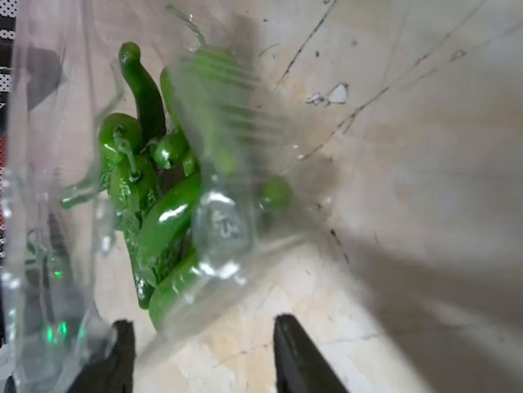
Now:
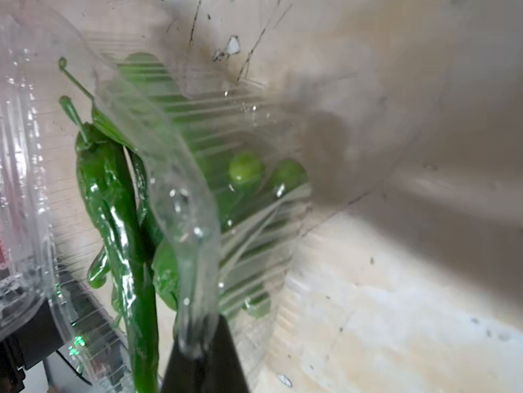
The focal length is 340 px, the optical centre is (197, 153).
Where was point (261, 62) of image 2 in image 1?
[370, 124]
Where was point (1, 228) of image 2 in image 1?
[20, 190]
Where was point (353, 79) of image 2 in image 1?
[497, 183]
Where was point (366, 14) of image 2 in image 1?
out of view
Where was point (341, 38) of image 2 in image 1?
[495, 129]
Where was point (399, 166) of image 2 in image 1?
out of view
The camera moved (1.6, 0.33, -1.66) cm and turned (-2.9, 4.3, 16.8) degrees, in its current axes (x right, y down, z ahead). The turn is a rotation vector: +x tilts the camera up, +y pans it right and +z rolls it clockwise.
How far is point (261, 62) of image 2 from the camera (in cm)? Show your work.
In image 1: (370, 124)
Lens distortion: small, but non-square pixels can throw off triangulation
Depth ≈ 12.1 cm
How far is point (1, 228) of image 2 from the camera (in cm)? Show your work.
In image 1: (20, 190)
Lens distortion: small, but non-square pixels can throw off triangulation
Depth ≈ 60.3 cm
